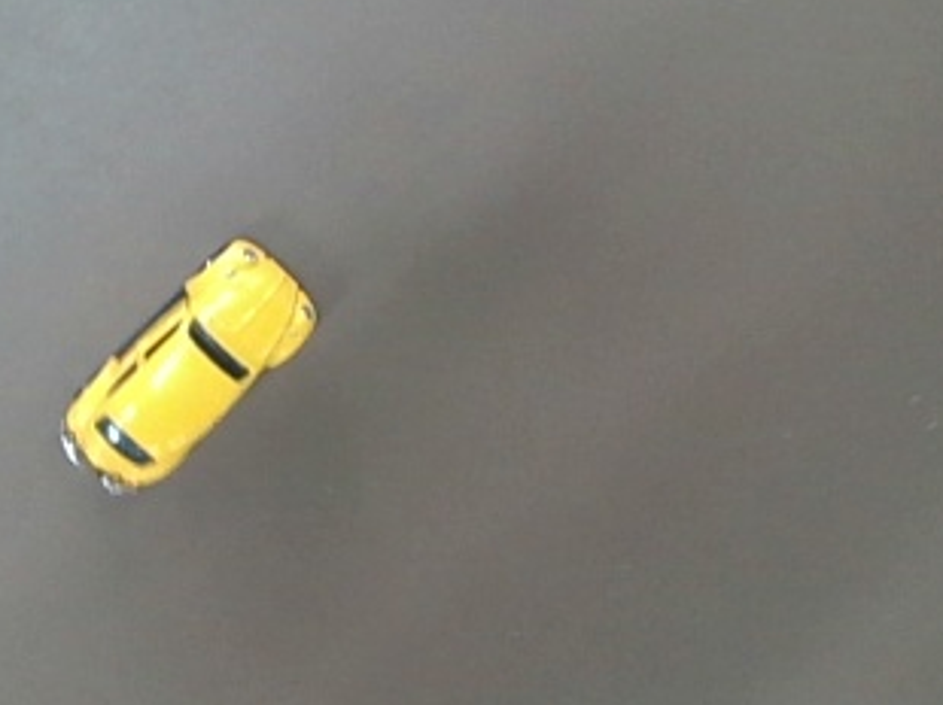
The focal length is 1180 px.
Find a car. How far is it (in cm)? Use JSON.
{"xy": [187, 405], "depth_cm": 44.3}
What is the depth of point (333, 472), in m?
0.491
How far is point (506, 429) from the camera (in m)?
0.497
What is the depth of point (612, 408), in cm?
50.2
